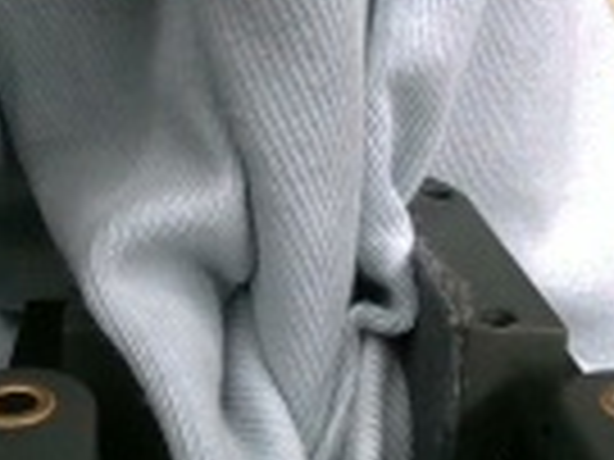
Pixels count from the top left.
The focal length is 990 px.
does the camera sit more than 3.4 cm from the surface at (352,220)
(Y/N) Y
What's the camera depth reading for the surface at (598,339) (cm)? ~11.2 cm
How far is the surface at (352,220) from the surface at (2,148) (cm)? ~3.2 cm
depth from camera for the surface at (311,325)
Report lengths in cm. ~8.3 cm
